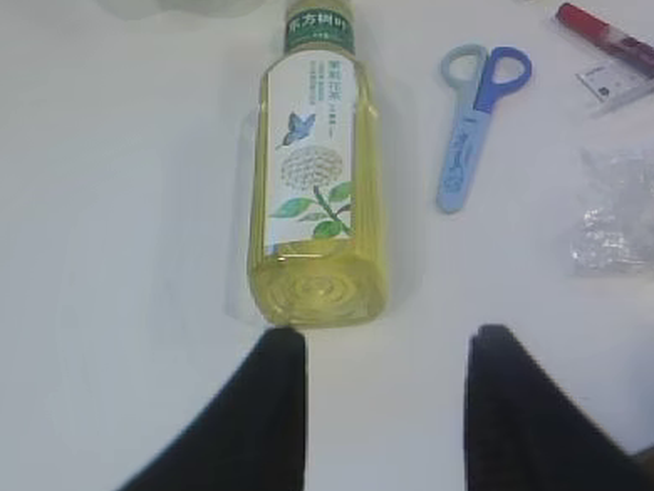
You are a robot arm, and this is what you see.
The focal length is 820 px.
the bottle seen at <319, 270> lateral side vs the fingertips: Left.
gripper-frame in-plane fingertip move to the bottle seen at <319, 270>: Left by 26 millimeters and down by 97 millimeters.
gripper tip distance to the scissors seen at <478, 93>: 368 millimeters.
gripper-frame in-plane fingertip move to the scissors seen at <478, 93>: Right by 58 millimeters and down by 57 millimeters.
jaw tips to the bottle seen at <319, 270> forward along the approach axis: 217 millimeters.
